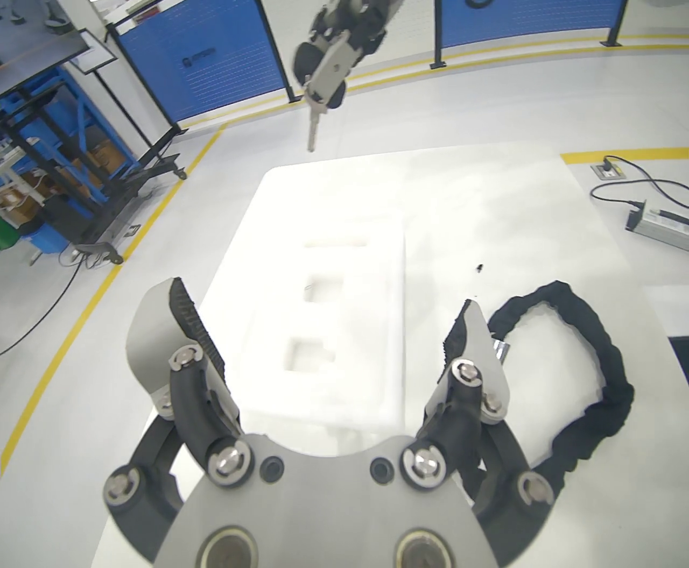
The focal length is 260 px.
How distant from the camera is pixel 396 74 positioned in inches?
92.77

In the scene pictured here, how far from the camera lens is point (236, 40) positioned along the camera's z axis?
225.9cm

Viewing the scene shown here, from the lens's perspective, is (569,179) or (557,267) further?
(569,179)

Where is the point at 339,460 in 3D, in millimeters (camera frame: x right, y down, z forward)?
(3, 41, 60)

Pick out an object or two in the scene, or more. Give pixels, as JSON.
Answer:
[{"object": "key", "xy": [312, 126]}]

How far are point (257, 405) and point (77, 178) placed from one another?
2832 millimetres

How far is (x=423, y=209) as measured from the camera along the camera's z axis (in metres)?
0.429

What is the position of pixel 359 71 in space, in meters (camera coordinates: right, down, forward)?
(0.300, -2.125, 2.430)

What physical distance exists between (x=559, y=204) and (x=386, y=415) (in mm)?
410

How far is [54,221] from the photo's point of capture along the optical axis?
153.0cm

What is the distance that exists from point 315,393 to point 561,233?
39.3 centimetres

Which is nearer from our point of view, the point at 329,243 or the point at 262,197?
the point at 329,243

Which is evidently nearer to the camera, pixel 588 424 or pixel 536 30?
pixel 588 424

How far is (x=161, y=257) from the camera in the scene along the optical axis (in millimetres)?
1613

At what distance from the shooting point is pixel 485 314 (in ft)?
0.996

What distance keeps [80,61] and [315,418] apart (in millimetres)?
2959

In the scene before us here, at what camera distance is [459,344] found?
98 millimetres

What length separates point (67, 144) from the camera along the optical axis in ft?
5.673
